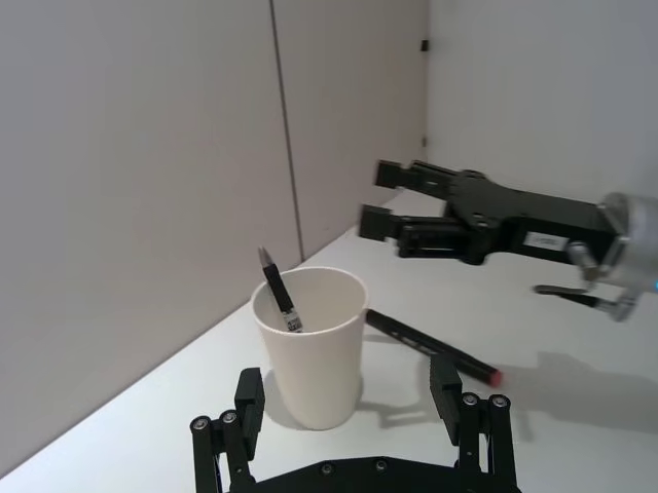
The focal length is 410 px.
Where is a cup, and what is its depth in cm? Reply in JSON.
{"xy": [316, 362], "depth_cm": 28.7}
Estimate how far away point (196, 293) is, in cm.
43.6
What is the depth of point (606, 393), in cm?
35.2
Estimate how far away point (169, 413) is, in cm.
35.7
